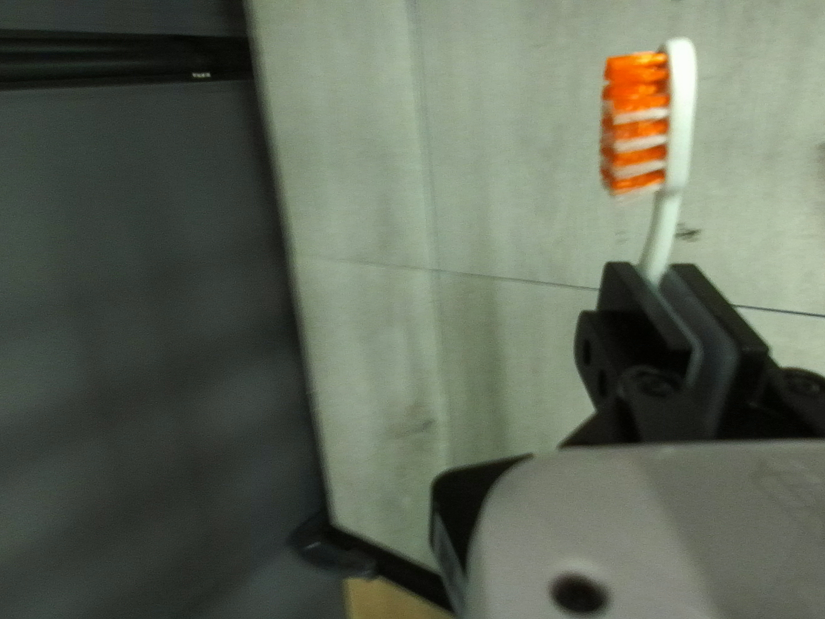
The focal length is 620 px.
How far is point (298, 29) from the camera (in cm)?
47.0
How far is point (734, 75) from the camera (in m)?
0.31
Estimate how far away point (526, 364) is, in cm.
44.2
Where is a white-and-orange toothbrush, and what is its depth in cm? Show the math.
Pixel: (649, 95)
Edges: (601, 158), (689, 162)
Size in pixels = √((689 − 601)² + (162 − 158)²) = 88 px
True size ≈ 1.7 cm
Distance = focal length × true size ÷ size in pixels = 620 × 1.7 ÷ 88 = 12.0 cm
